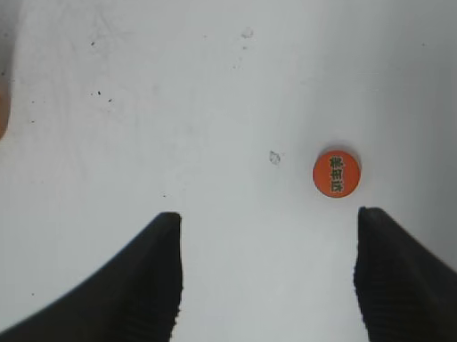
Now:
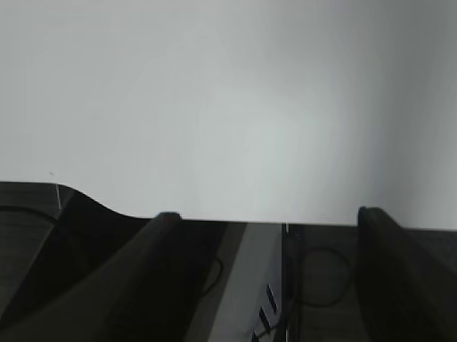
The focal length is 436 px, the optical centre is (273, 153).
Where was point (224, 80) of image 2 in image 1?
[257, 284]
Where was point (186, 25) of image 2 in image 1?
[228, 228]
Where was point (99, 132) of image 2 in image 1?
hidden
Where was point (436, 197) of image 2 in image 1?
out of view
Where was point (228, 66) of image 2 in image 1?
[262, 270]
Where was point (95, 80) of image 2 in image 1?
hidden
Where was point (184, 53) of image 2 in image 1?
[222, 253]
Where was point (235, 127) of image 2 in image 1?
[261, 333]
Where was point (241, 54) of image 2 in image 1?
[276, 261]
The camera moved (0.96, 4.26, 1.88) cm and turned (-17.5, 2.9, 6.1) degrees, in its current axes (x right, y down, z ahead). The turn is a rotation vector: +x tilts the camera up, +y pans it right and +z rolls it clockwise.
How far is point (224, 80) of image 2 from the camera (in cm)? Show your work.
Same point in image 1: (257, 284)
Lens distortion: small
With the camera's turn undone = (257, 284) rotated by (17.5, -2.9, -6.1) degrees = (242, 150)
Disparity in y = 150 - 80 = 70 px
Pixels from centre = 150 - 153 = -3 px
Depth = (focal length * move down - pixels from centre * move ahead) / disparity = (436 * 4.26 - (-3) * 1.88) / 70 = (1857.36 - (-5.64)) / 70 = 1863 / 70 = 26.6 cm
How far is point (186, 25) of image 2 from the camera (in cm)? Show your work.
Same point in image 1: (228, 228)
Lens distortion: small
With the camera's turn undone = (228, 228) rotated by (17.5, -2.9, -6.1) degrees = (207, 100)
Disparity in y = 100 - 25 = 75 px
Pixels from centre = 100 - 153 = -53 px
Depth = (focal length * move down - pixels from centre * move ahead) / disparity = (436 * 4.26 - (-53) * 1.88) / 75 = (1857.36 - (-99.64)) / 75 = 1957 / 75 = 26.1 cm
